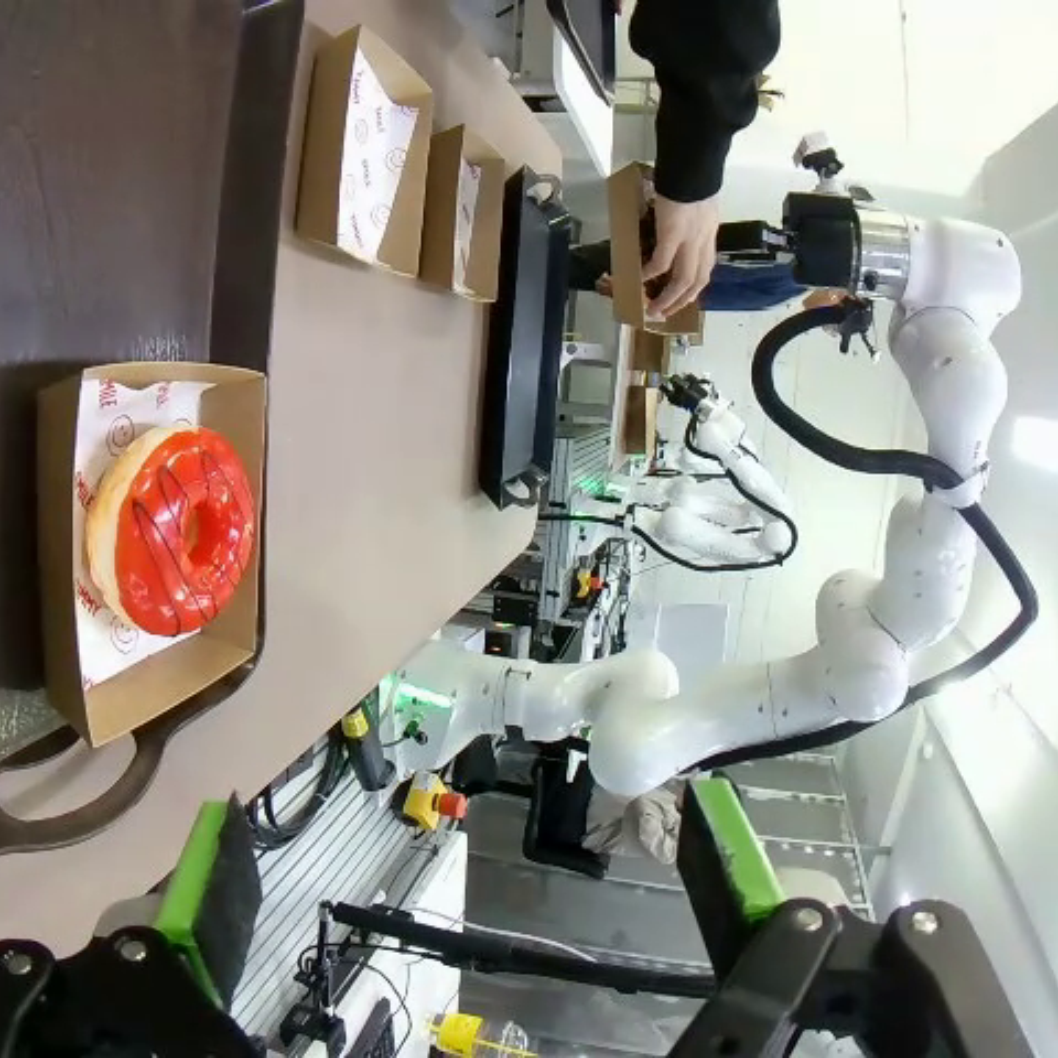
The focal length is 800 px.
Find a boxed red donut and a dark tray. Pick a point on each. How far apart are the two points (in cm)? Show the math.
Boxed red donut: at (173, 428), depth ≈ 32.3 cm
Dark tray: at (543, 329), depth ≈ 100.0 cm
Difference across the image ≈ 30.6 cm
Depth difference = 100.0 - 32.3 = 67.7 cm
Distance = sqrt(difference across the image^2 + depth difference^2) = sqrt(30.6^2 + 67.7^2) = 74.3 cm
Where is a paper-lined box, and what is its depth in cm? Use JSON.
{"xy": [342, 155], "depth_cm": 41.8}
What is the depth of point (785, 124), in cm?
379.3
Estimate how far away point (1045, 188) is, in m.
2.54
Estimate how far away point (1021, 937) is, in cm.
209.5
